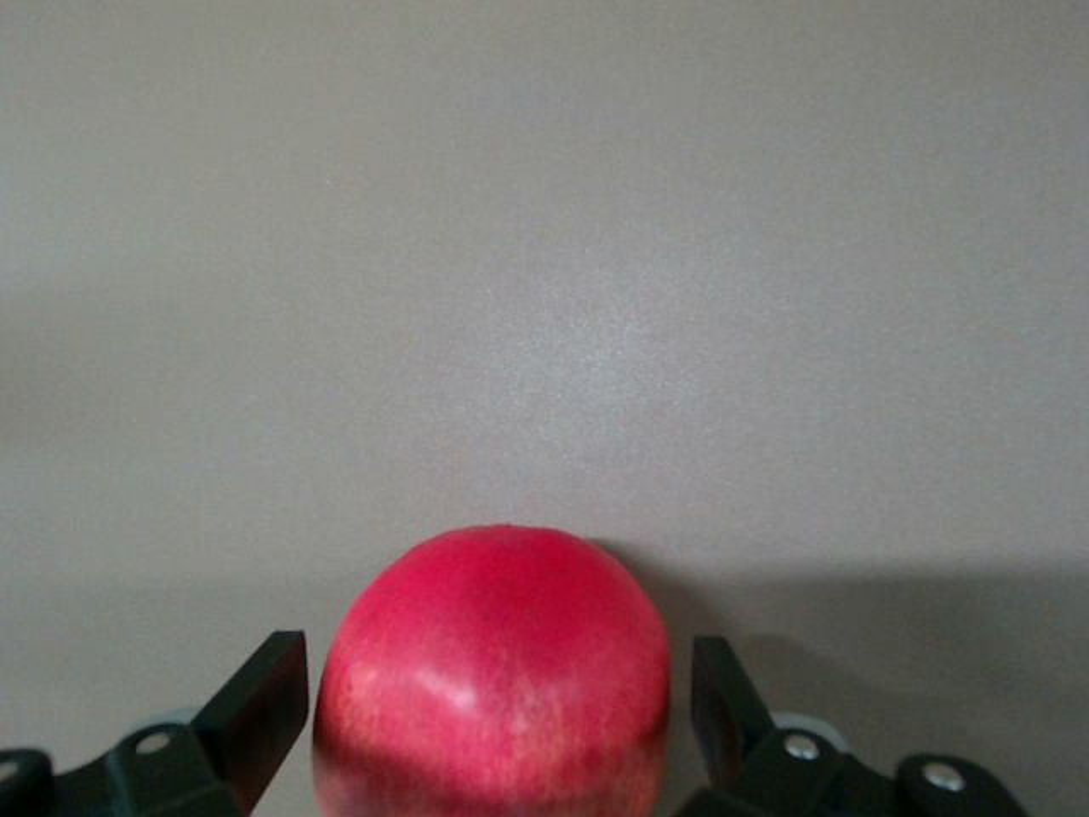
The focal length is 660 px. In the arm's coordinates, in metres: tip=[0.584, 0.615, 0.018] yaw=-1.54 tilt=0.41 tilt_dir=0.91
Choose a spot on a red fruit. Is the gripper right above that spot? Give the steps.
Red fruit: at (497, 676)
Going straight down, the gripper lands at: (505, 650)
Error right in the picture ≈ 0.018 m
Error up in the picture ≈ 0.006 m (measured in the arm's xy plane; from this camera angle, the point appears below the landing spot)
Picture right, in the arm's axes = (cos(yaw), sin(yaw)) = (cos(-1.54), sin(-1.54)) = (0.031, -1.000)
Picture up, in the arm's axes = (-sin(yaw), cos(yaw)) = (1.000, 0.031)
Move = error right * picture right + error up * picture up = 0.018 * (0.031, -1.000) + 0.006 * (1.000, 0.031) = (0.007, -0.018) m
Goal = tip + move = (0.584, 0.615) + (0.007, -0.018) = (0.591, 0.597) m
Distance to move = sqrt(0.007^2 + (-0.018)^2) = 0.019 m
Lined up (within 0.02 m)? 0.019 < 0.02, so yes
